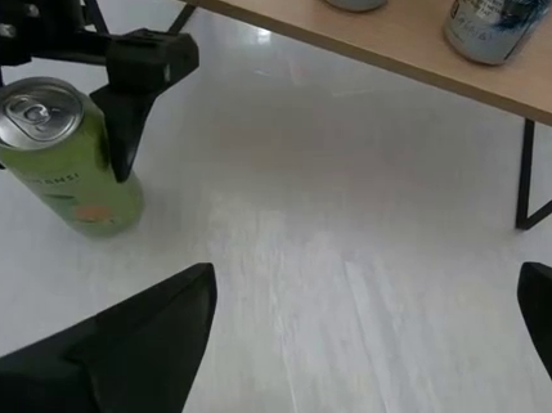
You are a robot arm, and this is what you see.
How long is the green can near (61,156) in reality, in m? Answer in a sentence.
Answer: In the real world, the longest dimension of the green can near (61,156) is about 0.130 meters.
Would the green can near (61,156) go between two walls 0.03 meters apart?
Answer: nope
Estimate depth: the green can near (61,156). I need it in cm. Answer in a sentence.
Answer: The distance from the camera to the green can near (61,156) is 24.1 centimeters.
